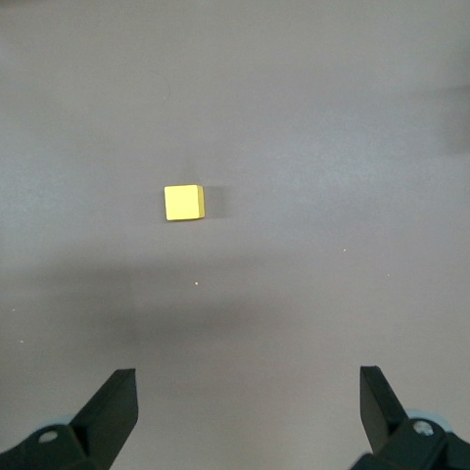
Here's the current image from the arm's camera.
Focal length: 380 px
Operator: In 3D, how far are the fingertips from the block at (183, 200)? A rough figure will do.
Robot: approx 17 inches
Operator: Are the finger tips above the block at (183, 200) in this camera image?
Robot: no
